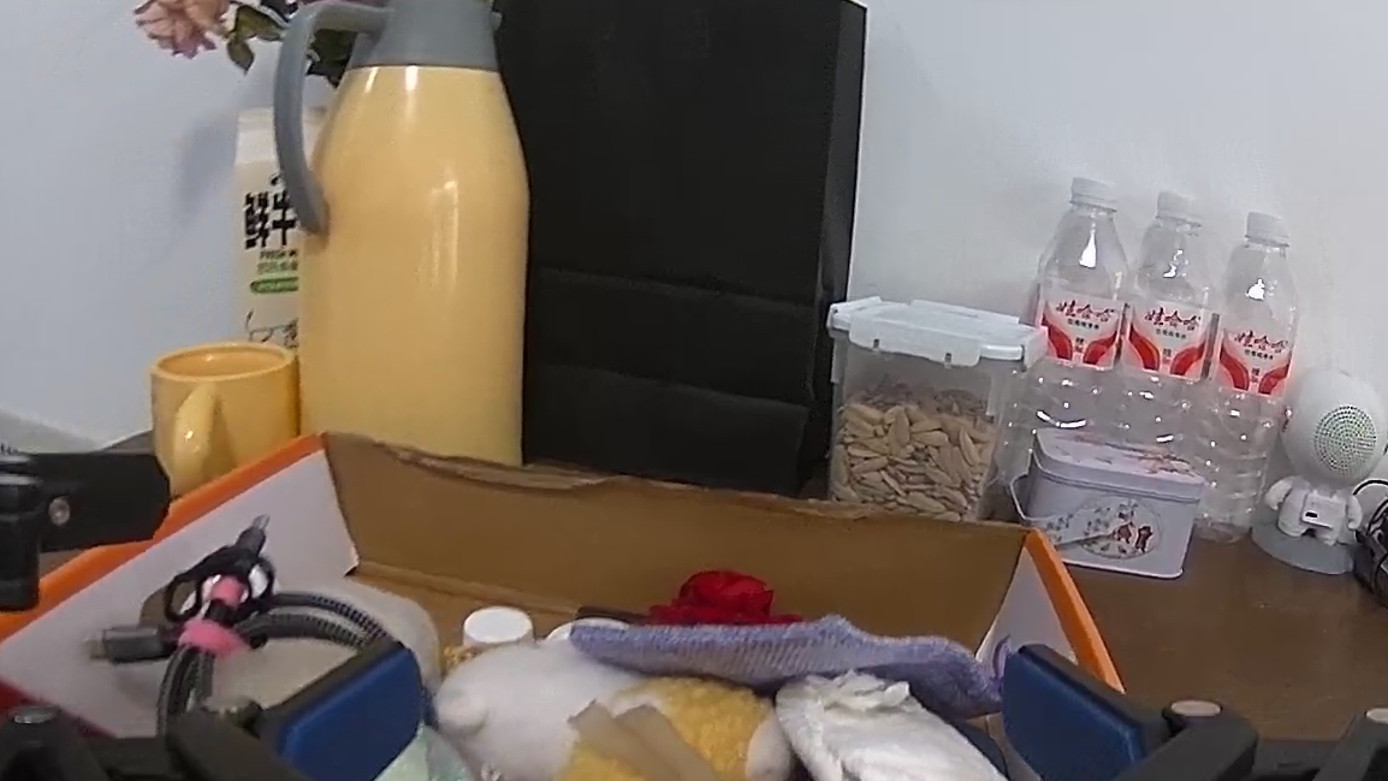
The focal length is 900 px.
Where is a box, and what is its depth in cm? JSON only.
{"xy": [924, 377], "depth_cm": 50.5}
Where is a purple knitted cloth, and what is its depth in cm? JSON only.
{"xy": [943, 675], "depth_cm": 26.9}
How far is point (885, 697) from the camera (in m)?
0.25
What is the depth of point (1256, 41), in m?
0.50
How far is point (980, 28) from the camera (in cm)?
56.2
